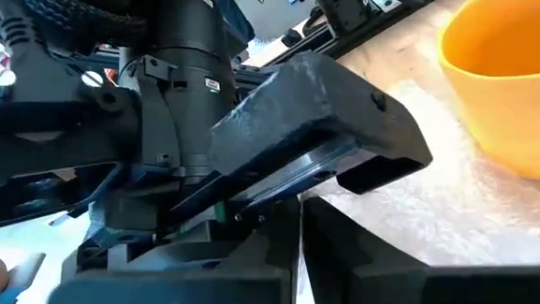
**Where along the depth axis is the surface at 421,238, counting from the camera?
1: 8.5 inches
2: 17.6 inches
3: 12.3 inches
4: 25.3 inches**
1: 8.5 inches

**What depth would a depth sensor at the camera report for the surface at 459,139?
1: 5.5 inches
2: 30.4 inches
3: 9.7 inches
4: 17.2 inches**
3: 9.7 inches

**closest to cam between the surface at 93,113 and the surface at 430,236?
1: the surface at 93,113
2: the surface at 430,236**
1: the surface at 93,113

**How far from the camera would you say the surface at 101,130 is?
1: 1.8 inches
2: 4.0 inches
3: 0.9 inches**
2: 4.0 inches

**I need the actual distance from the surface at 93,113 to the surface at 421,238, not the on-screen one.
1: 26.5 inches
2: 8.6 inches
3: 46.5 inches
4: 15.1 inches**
2: 8.6 inches

